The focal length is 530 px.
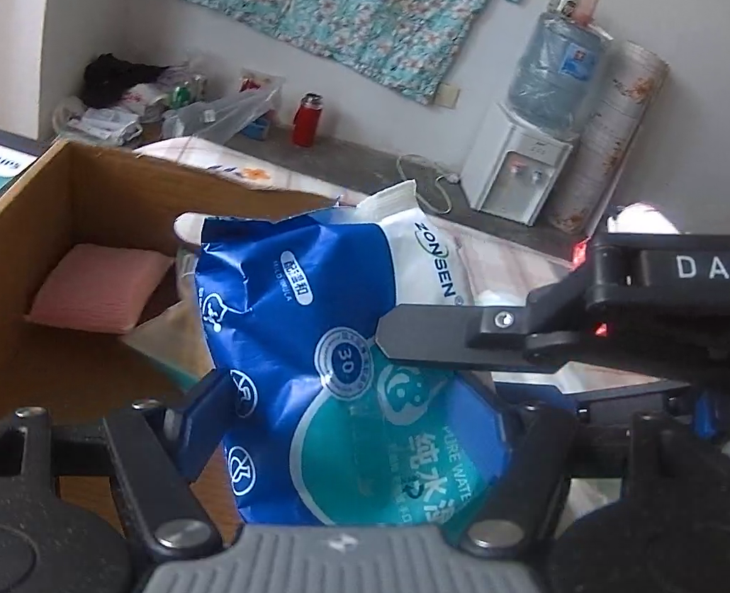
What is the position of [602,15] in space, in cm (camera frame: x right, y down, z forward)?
(89.2, -101.5, 161.7)

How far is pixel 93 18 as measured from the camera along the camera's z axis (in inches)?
54.98

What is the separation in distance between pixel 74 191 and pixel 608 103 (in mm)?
1882

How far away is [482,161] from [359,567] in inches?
76.23

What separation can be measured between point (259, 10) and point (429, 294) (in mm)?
1825

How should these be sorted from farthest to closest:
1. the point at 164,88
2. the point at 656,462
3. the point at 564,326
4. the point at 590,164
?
the point at 590,164 > the point at 164,88 > the point at 564,326 > the point at 656,462

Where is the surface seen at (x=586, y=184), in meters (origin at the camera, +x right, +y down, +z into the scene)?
(0.859, -0.419, 1.890)

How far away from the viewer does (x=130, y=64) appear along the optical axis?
5.238 feet

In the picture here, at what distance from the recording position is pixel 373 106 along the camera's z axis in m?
1.890

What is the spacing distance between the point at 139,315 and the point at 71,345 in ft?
0.192

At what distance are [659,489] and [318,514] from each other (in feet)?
0.318

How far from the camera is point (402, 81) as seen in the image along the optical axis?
1.817m

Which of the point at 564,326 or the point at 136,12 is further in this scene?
the point at 136,12

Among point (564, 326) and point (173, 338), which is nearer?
point (564, 326)

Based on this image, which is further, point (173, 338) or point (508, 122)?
point (508, 122)

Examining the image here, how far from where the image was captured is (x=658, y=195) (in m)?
2.047

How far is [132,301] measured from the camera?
356 mm

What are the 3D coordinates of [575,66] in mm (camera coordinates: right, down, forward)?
(711, -753, 1549)

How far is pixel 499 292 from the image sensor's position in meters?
0.615

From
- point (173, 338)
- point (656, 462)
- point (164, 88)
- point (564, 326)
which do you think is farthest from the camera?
point (164, 88)

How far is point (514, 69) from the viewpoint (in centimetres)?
180.1

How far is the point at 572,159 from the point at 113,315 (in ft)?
6.227

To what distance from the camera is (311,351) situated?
142mm
